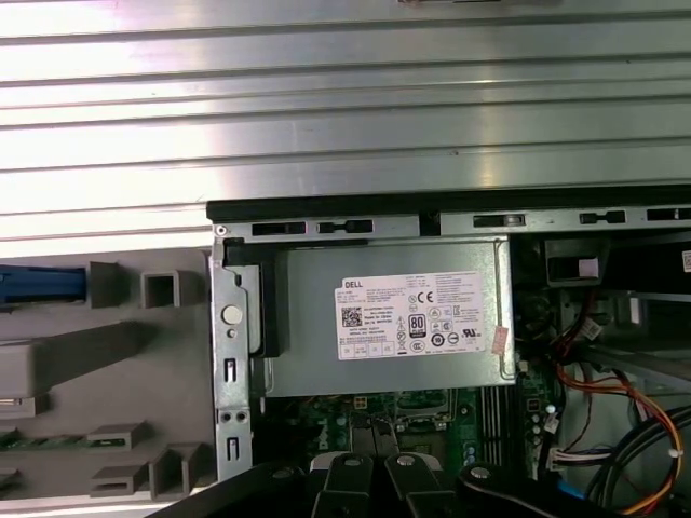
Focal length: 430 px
Question: Is the spot at pixel (352,474) at less than 10 inches from the camera?
Answer: Yep

Question: In this picture, how far from the camera is the spot at pixel (135,97)? Answer in a sentence.
Answer: The distance between the lens and the spot at pixel (135,97) is 15.1 inches.

Question: If you measured from the camera, would the spot at pixel (469,403) or the power-supply box near (389,317) be closer? Answer in a sentence.
Answer: Of the spot at pixel (469,403) and the power-supply box near (389,317), nearest the camera position is the power-supply box near (389,317).

Question: how far is the spot at pixel (352,474) from the power-supply box near (389,317) in real life
Answer in a sentence.
Answer: The distance from the power-supply box near (389,317) to the spot at pixel (352,474) is 4.9 inches.

